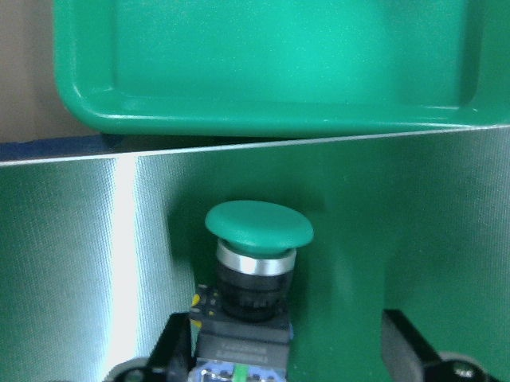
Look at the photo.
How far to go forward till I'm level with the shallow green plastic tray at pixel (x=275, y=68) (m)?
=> roughly 0.062 m
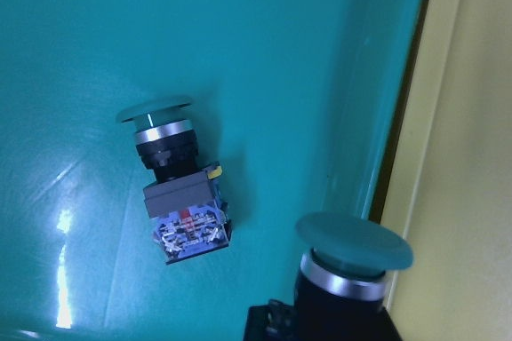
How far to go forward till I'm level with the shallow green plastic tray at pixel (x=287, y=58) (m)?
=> roughly 0.065 m
